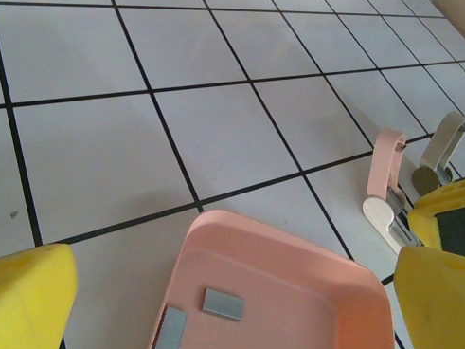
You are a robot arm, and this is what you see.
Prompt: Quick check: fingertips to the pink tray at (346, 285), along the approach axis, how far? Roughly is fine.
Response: about 10 cm

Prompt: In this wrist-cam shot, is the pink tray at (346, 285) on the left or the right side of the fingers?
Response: right

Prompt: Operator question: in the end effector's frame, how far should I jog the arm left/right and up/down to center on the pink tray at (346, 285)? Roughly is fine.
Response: right 7 cm, down 12 cm

